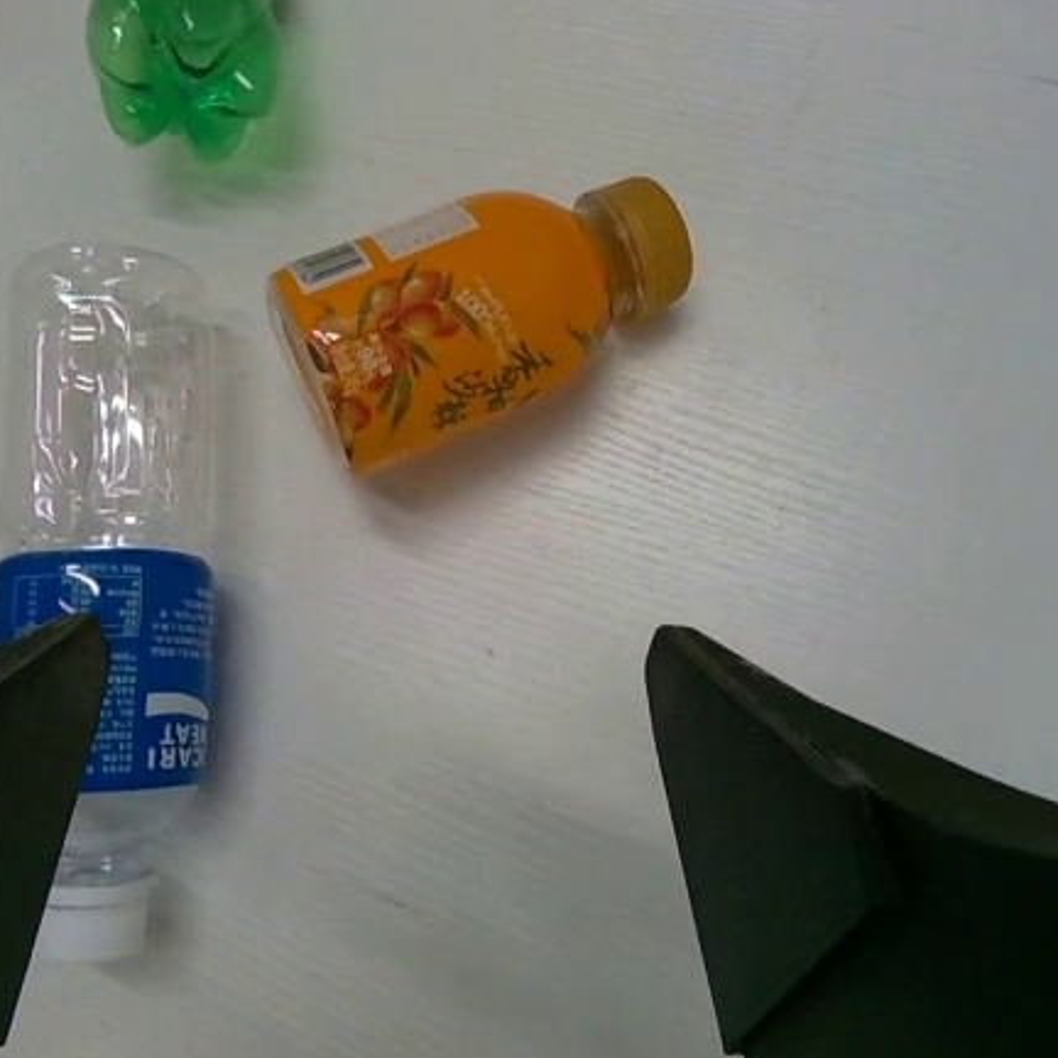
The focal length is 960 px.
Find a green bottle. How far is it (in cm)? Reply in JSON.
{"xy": [187, 37], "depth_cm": 29.2}
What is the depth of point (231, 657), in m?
0.319
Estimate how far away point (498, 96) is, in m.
0.336
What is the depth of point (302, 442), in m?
0.328
